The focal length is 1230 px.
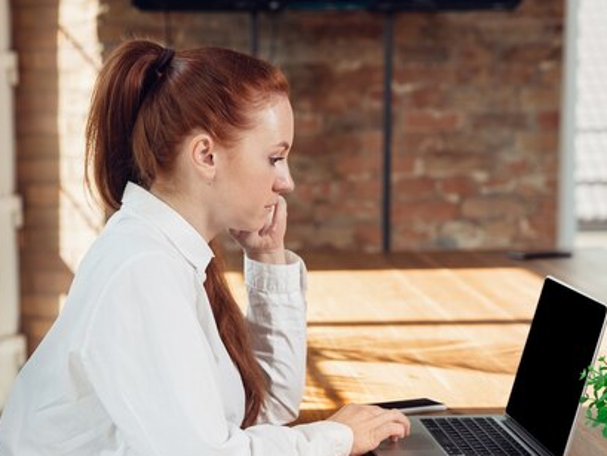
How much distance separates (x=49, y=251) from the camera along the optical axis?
16.0 feet

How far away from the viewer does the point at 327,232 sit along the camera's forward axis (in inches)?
201

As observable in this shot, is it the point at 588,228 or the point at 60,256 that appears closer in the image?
the point at 60,256

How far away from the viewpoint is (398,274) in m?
3.32

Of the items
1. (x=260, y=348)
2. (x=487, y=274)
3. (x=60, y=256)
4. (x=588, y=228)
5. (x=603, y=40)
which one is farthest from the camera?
(x=588, y=228)

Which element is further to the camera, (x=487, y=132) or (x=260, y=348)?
(x=487, y=132)

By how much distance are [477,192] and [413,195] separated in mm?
273

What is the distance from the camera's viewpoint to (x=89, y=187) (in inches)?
70.5

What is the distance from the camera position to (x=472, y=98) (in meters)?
5.12

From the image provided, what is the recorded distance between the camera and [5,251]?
478 cm

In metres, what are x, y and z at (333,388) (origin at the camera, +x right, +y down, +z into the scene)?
(0.05, 0.28, 2.15)

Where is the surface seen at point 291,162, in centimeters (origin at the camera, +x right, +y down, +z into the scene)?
(-5, -26, 499)

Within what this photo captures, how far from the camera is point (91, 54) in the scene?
4.79 m

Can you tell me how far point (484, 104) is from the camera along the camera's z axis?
5136mm

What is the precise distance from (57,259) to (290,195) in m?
0.97

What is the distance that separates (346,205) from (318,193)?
13 cm

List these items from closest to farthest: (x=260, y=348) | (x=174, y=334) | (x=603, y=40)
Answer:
(x=174, y=334) < (x=260, y=348) < (x=603, y=40)

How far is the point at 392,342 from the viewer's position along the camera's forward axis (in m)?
2.49

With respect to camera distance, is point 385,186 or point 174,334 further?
point 385,186

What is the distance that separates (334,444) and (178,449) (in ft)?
0.86

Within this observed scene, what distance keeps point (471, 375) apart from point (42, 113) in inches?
119

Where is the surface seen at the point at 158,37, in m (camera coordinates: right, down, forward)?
(-0.58, -0.75, 4.90)

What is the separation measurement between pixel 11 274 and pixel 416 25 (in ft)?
6.25
